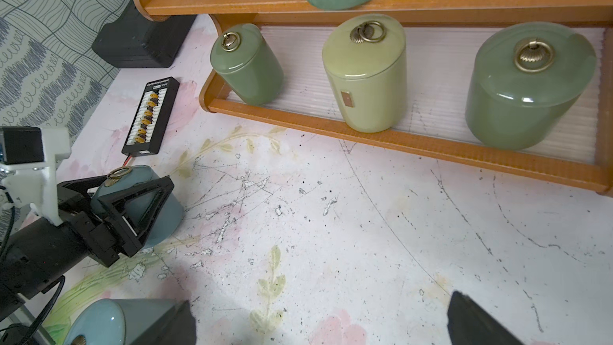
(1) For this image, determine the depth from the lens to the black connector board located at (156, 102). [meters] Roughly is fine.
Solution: Approximately 0.49 m.
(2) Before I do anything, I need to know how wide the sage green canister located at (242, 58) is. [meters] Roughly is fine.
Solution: Approximately 0.07 m.
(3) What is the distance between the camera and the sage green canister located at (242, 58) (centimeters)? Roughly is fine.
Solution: Approximately 32 cm.
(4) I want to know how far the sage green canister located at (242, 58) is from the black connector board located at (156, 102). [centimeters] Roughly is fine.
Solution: Approximately 27 cm.
